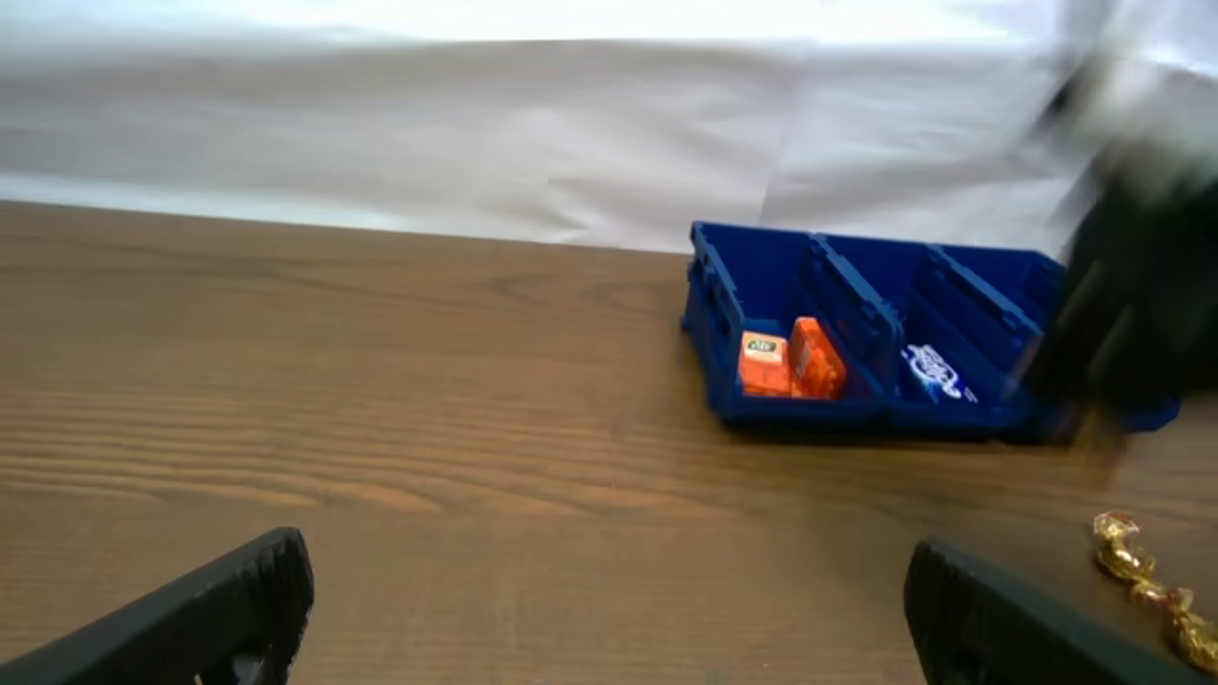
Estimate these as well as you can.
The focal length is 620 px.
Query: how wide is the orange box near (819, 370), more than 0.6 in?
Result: yes
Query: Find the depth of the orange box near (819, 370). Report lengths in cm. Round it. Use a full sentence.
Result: The camera is separated from the orange box near (819, 370) by 39 cm.
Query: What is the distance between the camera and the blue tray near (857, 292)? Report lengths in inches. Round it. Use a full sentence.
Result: The blue tray near (857, 292) appears at a camera distance of 16 in.
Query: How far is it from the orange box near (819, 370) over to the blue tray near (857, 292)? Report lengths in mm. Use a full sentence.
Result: The Euclidean distance from the orange box near (819, 370) to the blue tray near (857, 292) measures 58 mm.
